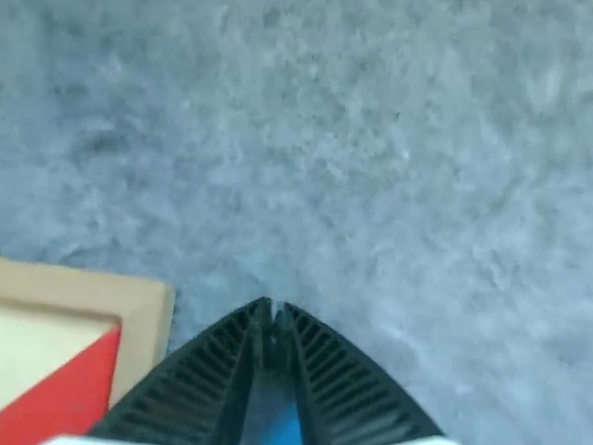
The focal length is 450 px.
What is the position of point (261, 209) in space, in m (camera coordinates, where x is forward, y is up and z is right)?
(0.123, 0.004, -0.010)

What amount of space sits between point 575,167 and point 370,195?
0.05 metres

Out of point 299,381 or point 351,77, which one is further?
point 351,77

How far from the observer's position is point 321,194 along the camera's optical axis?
0.12 meters

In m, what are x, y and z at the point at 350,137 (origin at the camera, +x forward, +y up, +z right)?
(0.123, 0.023, 0.015)

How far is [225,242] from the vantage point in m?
0.12

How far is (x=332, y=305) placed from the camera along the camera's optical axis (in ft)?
0.39

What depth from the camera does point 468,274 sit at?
116mm

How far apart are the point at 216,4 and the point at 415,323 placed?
0.344 feet

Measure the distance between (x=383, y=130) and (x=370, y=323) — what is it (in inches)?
2.05

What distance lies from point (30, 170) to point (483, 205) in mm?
125

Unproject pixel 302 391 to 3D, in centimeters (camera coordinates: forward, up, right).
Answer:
(9.4, -3.6, 0.1)

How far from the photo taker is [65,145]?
5.10 inches

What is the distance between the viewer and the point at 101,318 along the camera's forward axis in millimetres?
118

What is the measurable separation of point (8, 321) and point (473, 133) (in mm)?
135

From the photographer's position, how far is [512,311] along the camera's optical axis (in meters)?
0.11

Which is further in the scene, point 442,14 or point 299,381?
point 442,14

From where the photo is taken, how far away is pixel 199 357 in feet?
0.32

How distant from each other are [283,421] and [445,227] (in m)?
0.07

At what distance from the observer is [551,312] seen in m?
0.11
